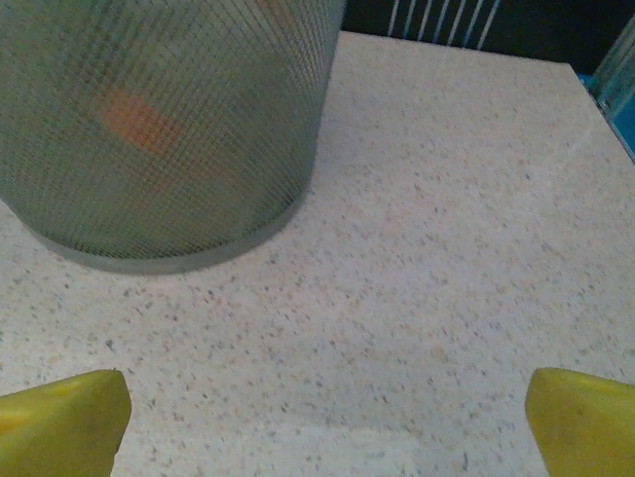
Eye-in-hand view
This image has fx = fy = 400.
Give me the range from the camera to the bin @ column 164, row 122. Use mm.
about 158 millimetres
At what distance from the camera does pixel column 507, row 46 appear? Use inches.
about 19.0 inches
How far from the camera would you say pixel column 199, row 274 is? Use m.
about 0.246 metres
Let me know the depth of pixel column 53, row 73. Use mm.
about 134 millimetres
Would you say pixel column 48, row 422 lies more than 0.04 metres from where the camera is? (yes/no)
yes
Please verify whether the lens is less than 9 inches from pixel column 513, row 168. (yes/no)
no
